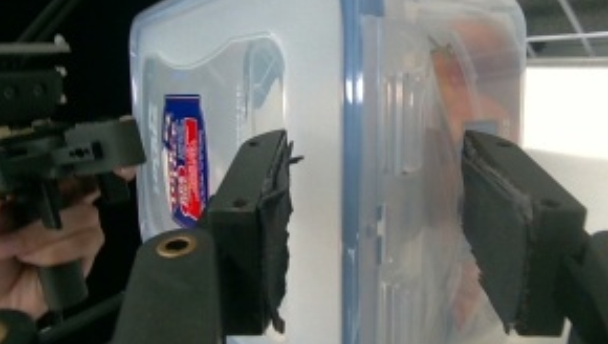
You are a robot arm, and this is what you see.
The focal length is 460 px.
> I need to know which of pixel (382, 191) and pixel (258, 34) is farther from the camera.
pixel (258, 34)
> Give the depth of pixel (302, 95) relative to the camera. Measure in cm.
11.7 centimeters
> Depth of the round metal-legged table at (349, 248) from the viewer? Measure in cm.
not in this picture
